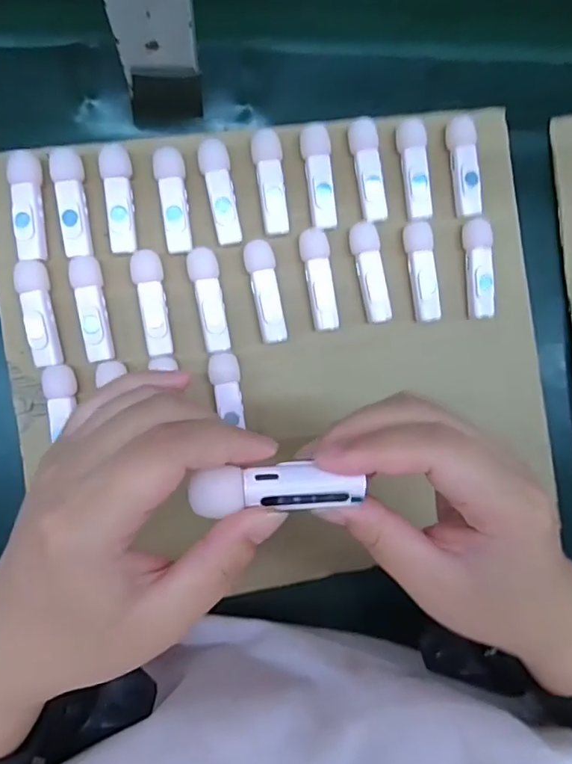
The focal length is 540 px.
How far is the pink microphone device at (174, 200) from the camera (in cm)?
34.0
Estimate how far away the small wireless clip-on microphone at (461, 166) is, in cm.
36.6
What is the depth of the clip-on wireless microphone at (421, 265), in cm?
36.0
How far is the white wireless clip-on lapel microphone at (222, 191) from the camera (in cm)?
34.3
